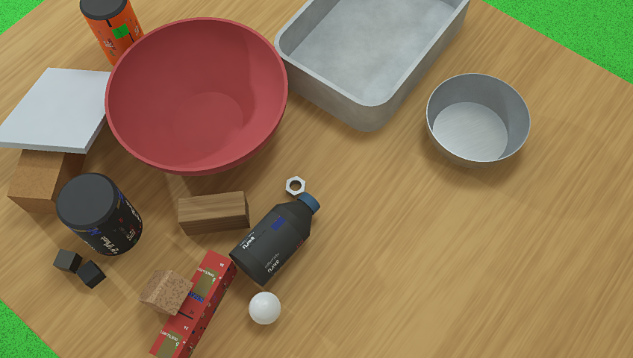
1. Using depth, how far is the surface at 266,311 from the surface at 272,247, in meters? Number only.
0.077
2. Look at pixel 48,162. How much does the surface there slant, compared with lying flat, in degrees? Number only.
0
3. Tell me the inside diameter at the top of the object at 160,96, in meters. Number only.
0.236
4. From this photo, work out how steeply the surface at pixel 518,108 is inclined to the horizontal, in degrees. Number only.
78
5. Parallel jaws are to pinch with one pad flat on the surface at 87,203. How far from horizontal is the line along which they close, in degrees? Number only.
90
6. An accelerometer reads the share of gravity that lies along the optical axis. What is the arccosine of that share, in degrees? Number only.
25
